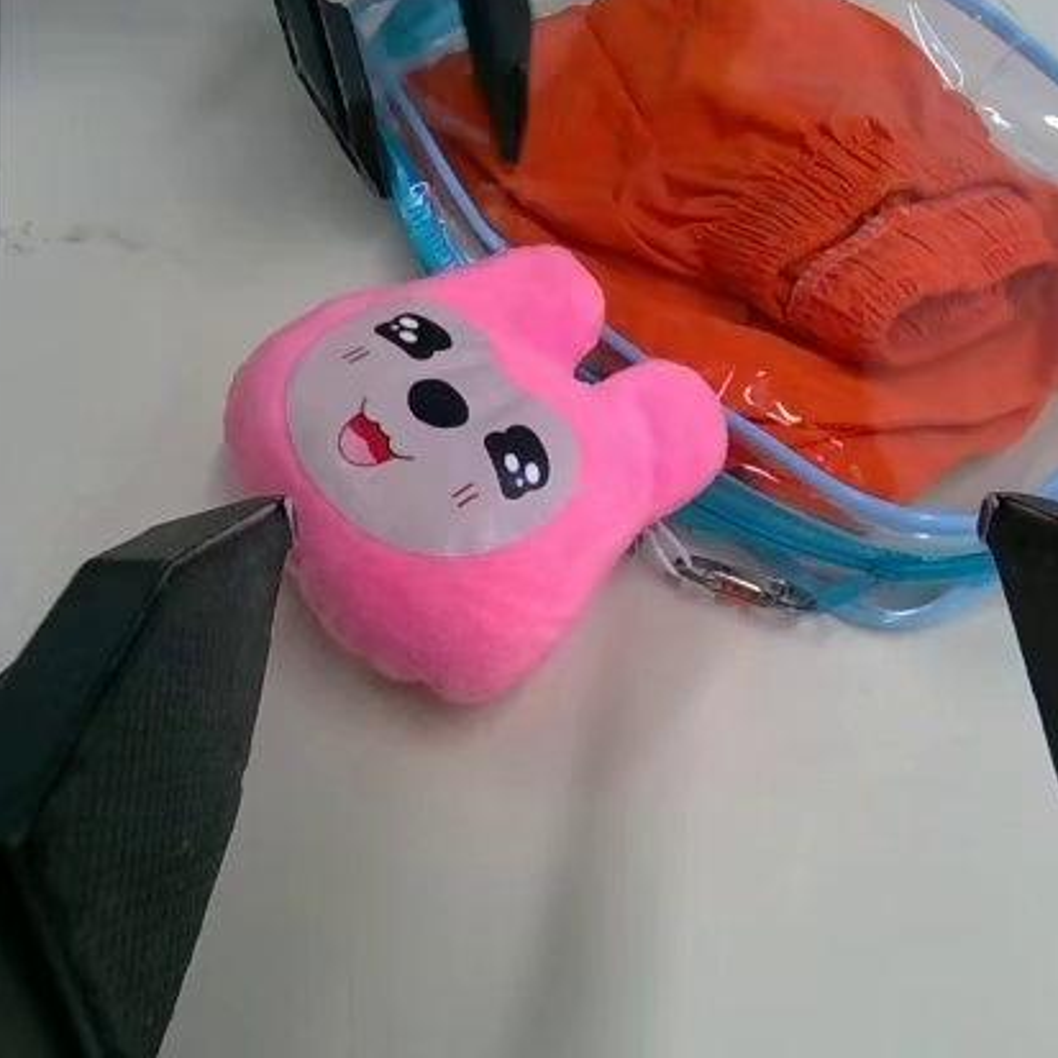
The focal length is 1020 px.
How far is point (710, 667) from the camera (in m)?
0.230
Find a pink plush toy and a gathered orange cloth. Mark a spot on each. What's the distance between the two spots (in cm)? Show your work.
Pink plush toy: at (464, 482), depth: about 18.6 cm
Gathered orange cloth: at (803, 224), depth: about 27.3 cm
Gap across the image: about 10.6 cm
Depth gap = 27.3 - 18.6 = 8.7 cm
Distance = sqrt(gap across the image^2 + depth gap^2) = sqrt(10.6^2 + 8.7^2) = 13.7 cm
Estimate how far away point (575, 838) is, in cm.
20.4
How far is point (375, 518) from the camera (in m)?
0.184
